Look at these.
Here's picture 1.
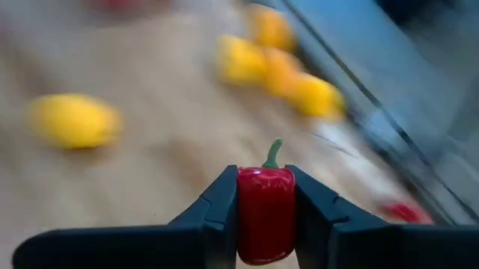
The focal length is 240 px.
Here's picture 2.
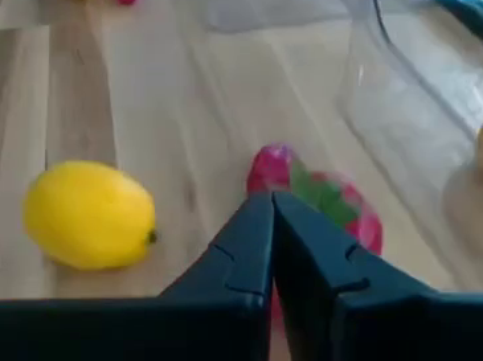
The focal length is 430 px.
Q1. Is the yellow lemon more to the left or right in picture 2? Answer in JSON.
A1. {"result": "left"}

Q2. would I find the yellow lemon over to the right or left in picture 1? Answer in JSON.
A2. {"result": "left"}

